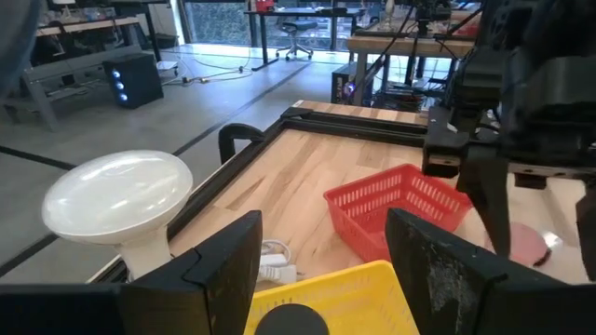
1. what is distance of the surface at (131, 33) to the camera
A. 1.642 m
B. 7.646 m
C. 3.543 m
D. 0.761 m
C
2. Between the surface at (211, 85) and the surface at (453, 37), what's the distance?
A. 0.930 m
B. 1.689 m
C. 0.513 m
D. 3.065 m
D
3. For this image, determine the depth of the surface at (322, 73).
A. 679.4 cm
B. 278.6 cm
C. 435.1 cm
C
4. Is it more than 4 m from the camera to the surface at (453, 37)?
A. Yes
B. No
B
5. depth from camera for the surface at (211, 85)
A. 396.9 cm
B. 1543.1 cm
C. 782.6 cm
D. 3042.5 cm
A
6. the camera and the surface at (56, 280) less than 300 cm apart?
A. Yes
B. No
A
